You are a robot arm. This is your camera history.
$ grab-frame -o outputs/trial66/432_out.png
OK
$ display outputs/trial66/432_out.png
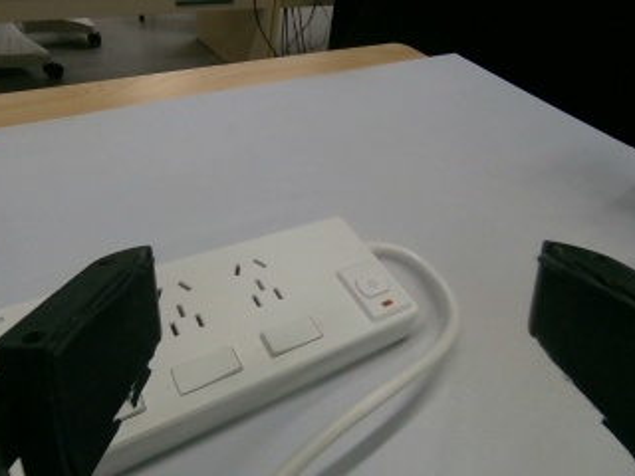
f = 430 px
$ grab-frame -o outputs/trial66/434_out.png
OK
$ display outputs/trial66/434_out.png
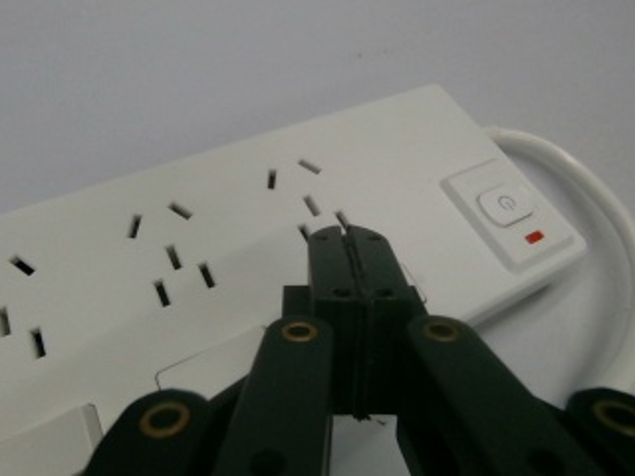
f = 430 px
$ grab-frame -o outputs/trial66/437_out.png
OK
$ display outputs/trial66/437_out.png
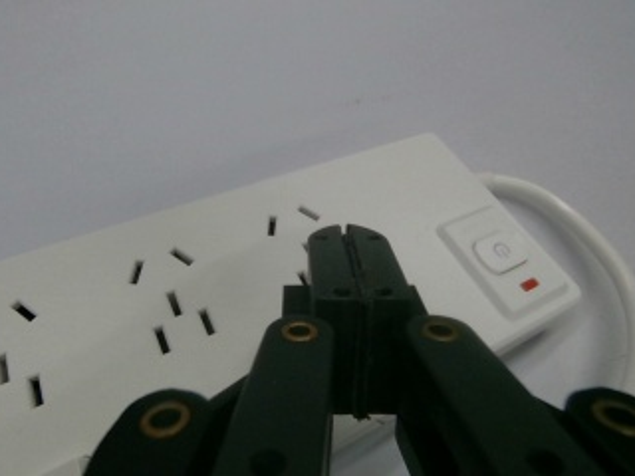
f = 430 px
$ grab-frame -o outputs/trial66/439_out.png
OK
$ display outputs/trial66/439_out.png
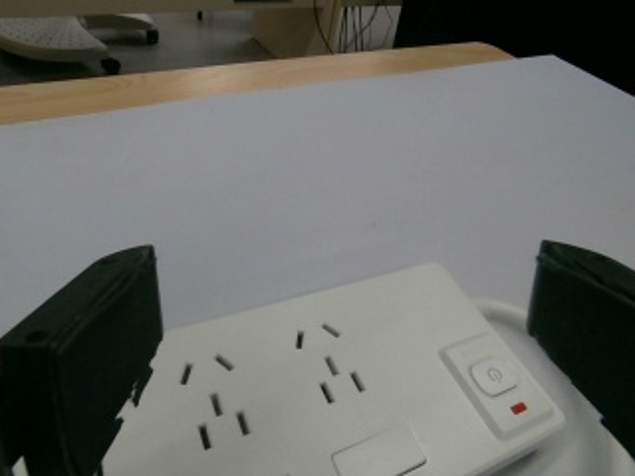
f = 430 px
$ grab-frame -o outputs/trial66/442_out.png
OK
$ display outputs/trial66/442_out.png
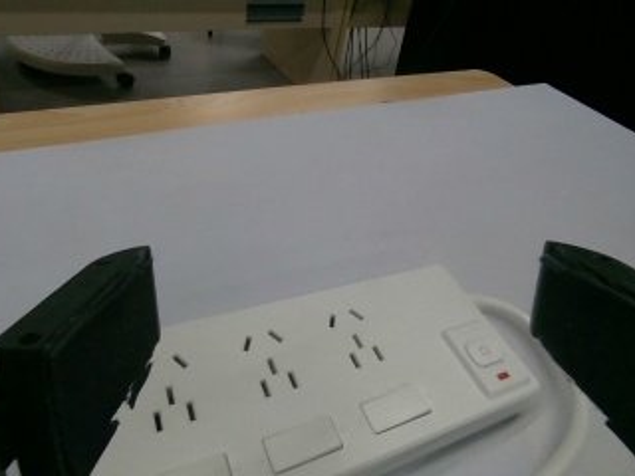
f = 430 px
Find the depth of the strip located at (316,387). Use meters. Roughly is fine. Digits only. 0.19
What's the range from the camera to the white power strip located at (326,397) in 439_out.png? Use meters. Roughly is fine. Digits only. 0.15
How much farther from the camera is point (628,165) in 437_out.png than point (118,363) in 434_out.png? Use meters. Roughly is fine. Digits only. 0.12
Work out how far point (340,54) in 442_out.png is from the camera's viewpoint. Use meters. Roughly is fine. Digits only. 1.63
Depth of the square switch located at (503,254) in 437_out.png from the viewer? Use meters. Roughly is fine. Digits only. 0.15
